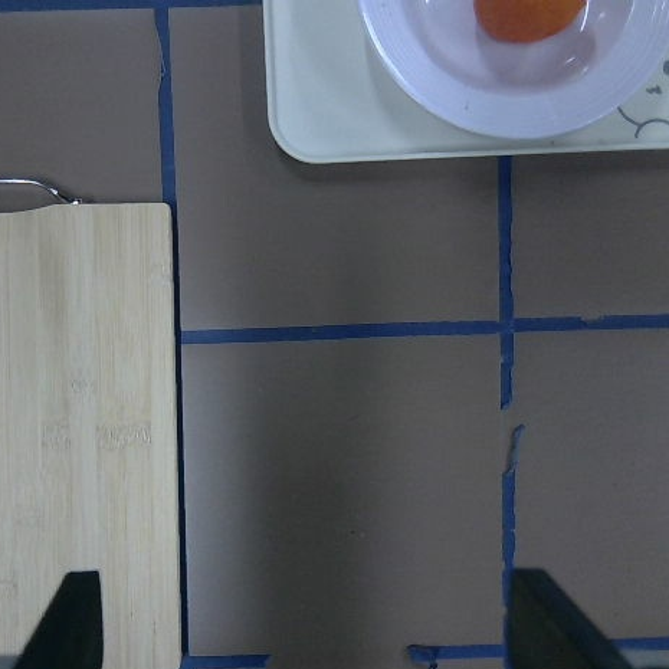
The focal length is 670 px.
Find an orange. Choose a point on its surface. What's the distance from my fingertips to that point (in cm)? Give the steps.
Where the fingertips would meet: at (298, 587), depth ≈ 16.0 cm
Orange: at (504, 28), depth ≈ 45.2 cm
Ahead = object depth - fingertip depth = 45.2 - 16.0 = 29.2 cm
Right of the fingertips ≈ 16.2 cm
Down from the fingertips ≈ -27.5 cm
Total distance = √(ahead² + right² + down²) = √(29.2² + 16.2² + (-27.5)²) = 43.3 cm
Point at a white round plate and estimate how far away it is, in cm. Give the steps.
Location: (548, 87)
Opposite edges: (387, 69), (653, 69)
Span in pixels = 653 - 387 = 266 px
Physical span ≈ 18.5 cm
Distance from the camera = focal length × physical span / span in pixels = 670 × 18.5 / 266 = 46.6 cm
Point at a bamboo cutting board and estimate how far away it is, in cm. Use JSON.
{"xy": [2, 341], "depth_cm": 47.0}
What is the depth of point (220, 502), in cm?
48.7
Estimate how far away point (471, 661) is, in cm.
49.0
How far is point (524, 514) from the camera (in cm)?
48.5
